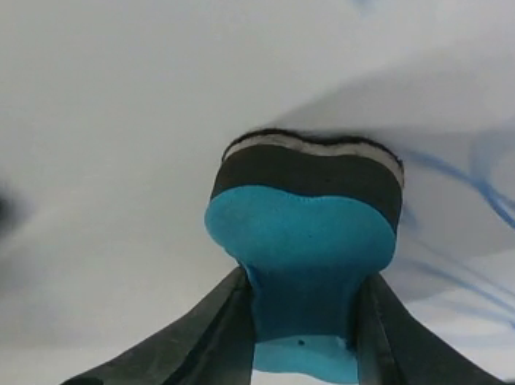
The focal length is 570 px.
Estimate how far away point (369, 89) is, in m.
0.11
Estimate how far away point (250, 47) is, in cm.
10.4
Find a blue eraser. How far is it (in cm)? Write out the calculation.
Pixel: (304, 209)
Endpoints: (212, 237), (384, 266)
Span in the image = sqrt((384 - 212)^2 + (266 - 237)^2) = 174 px
Actual span ≈ 3.4 cm
Depth = focal length * actual span / span in the image = 570 * 3.4 / 174 = 11.1 cm
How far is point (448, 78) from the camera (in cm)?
10.5
